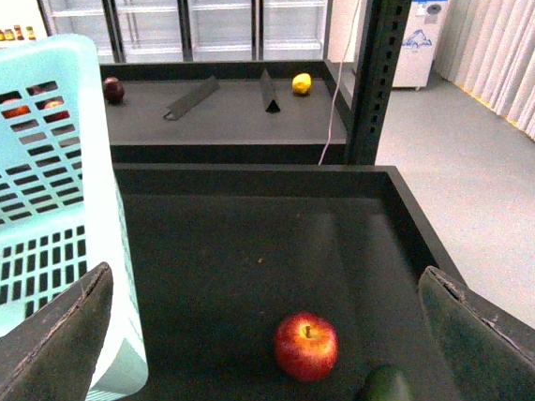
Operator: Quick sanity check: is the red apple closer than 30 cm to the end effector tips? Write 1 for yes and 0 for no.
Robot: 0
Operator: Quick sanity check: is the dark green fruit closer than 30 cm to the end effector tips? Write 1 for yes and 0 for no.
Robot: 0
